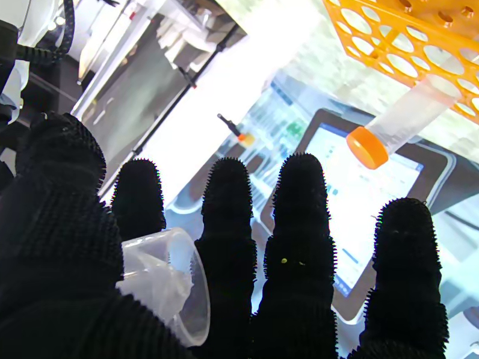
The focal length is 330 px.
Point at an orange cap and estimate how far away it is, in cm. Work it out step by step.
Pixel: (367, 148)
Edge pixels: (352, 131), (382, 164)
Size in pixels = sqrt((382 - 352)^2 + (164 - 131)^2) = 45 px
True size: about 3.4 cm
Depth = focal length * true size / size in pixels = 330 * 3.4 / 45 = 24.9 cm
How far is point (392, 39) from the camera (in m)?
0.24
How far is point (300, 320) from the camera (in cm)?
11.0
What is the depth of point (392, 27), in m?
0.23
